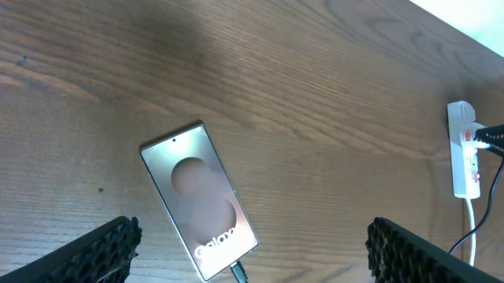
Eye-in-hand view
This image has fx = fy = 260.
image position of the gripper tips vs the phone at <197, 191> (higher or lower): Lower.
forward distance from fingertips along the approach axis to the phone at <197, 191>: 16.8 centimeters.
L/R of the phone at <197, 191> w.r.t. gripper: Left.
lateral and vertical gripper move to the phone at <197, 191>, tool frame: Left by 6.5 centimeters, then down by 10.8 centimeters.
